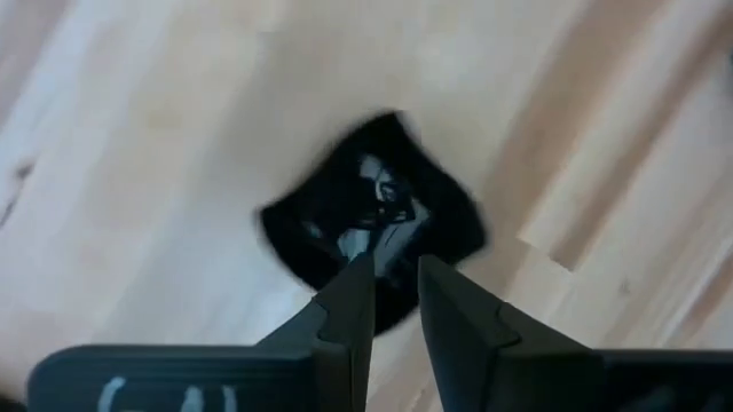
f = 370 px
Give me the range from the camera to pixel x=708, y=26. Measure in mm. 222 millimetres
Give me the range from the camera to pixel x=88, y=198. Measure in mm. 191 millimetres
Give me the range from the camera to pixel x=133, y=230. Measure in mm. 196 millimetres
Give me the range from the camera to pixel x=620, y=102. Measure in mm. 222 millimetres
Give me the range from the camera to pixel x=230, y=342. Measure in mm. 210 millimetres
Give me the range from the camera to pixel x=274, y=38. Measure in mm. 193 millimetres
